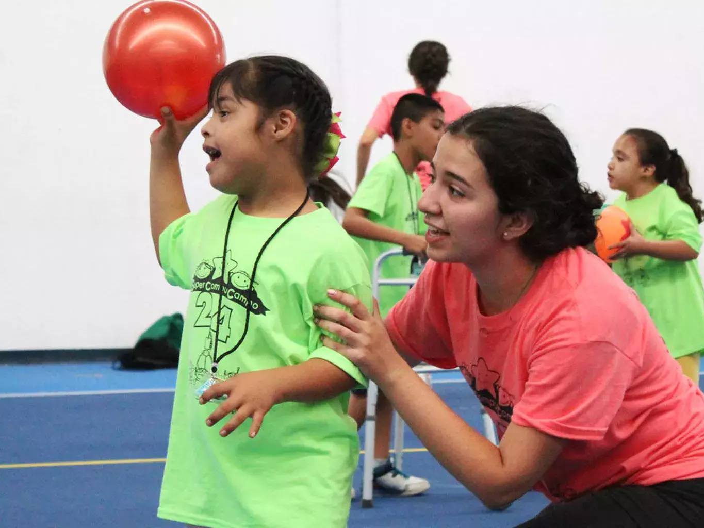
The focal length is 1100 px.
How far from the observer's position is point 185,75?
2504 mm

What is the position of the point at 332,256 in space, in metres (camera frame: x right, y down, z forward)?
(-0.04, -0.02, 2.16)

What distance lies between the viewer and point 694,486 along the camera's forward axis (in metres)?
2.02

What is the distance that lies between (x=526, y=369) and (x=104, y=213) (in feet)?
23.8

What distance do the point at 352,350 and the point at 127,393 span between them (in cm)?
557

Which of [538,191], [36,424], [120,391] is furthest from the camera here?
[120,391]

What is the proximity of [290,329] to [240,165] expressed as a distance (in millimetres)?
361

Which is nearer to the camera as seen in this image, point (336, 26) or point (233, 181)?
point (233, 181)

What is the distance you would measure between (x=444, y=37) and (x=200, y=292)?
737 centimetres

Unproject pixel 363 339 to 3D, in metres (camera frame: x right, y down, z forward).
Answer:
(0.02, 0.13, 1.92)

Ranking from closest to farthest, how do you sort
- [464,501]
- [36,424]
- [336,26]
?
[464,501]
[36,424]
[336,26]

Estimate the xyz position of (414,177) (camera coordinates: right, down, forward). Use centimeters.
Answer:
(28, -38, 485)

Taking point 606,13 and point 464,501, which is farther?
point 606,13

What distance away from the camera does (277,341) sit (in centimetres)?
214

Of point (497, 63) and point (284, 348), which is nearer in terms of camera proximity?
point (284, 348)

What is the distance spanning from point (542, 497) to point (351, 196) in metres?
1.58

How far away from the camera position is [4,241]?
342 inches

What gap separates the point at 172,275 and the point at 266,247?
374mm

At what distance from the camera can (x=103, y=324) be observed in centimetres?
891

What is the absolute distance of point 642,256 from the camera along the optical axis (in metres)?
4.89

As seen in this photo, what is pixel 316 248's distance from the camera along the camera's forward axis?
85.5 inches

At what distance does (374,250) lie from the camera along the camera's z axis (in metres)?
4.86

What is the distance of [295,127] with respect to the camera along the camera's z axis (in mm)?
2338
